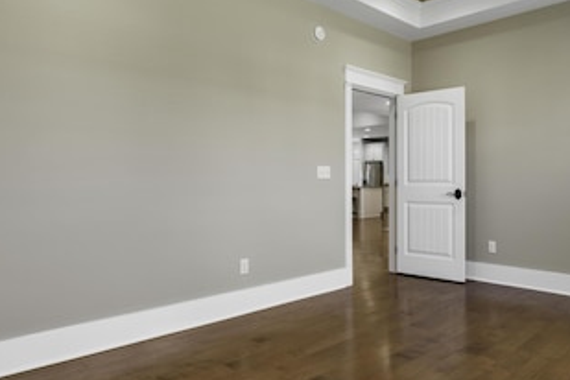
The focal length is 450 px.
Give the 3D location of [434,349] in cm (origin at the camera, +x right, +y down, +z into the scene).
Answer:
(95, 99, 274)

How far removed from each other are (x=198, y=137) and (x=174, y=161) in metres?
0.26

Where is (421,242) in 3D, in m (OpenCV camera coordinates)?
(1.51, 0.56, 4.73)

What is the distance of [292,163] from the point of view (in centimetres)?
404

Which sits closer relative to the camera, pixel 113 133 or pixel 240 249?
pixel 113 133

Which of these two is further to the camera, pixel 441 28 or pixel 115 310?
pixel 441 28

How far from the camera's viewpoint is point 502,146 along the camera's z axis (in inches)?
171

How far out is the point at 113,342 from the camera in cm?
305

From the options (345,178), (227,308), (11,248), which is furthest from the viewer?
(345,178)

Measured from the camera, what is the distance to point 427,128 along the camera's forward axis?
467 cm

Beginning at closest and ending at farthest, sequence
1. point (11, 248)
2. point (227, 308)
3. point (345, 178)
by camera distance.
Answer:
point (11, 248), point (227, 308), point (345, 178)

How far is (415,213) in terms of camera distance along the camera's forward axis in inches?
188

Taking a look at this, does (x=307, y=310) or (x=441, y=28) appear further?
(x=441, y=28)

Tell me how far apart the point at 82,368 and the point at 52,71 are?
1.71 metres

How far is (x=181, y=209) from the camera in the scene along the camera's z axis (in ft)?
11.0

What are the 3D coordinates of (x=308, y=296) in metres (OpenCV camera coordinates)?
(0.26, 0.94, 4.10)

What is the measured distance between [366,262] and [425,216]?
1.29m

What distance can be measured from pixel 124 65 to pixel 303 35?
5.46ft

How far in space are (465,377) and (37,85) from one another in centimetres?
288

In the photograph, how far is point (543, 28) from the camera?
4.01 meters

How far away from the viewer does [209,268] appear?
11.5 ft

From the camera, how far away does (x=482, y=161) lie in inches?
178

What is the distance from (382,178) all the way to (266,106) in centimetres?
998
